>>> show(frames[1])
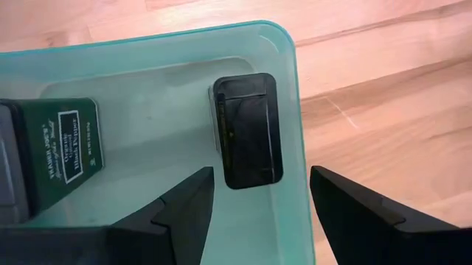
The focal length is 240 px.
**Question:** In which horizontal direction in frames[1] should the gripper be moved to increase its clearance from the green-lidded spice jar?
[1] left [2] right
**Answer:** 2

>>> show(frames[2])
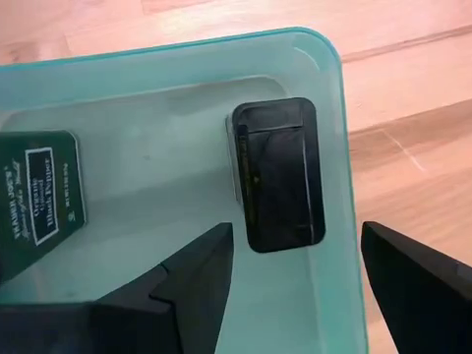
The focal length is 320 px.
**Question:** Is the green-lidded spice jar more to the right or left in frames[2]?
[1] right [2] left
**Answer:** 2

